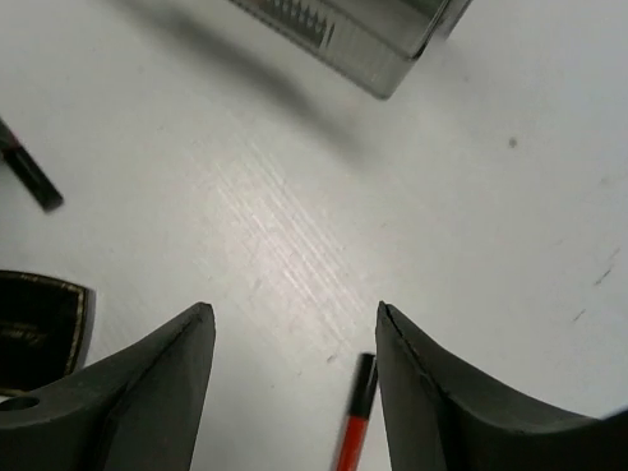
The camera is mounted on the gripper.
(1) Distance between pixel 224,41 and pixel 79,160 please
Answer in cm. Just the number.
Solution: 12.1
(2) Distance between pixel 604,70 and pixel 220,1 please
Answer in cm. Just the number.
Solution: 28.5
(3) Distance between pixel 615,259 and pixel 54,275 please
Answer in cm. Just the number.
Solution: 36.8
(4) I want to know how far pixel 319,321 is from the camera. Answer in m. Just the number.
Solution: 0.308
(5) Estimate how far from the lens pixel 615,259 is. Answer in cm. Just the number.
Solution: 34.6
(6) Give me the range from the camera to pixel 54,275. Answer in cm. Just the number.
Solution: 29.1
